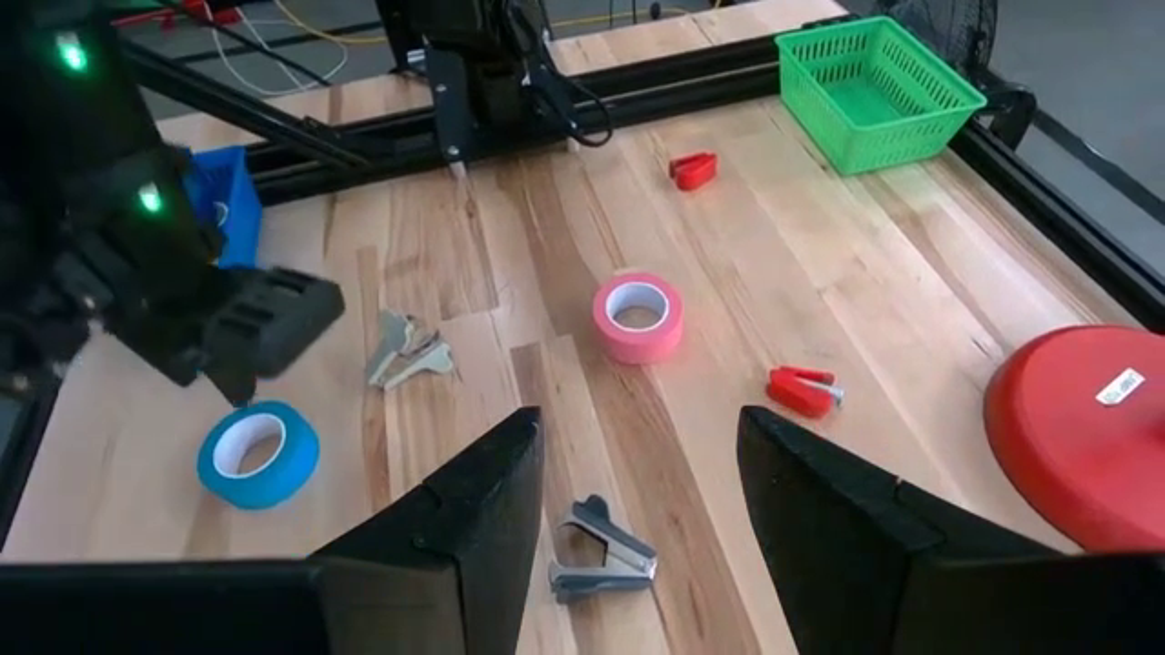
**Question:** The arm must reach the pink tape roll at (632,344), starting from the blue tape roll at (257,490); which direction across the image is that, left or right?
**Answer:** Right

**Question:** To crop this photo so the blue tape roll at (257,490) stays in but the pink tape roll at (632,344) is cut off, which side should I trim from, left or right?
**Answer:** Right

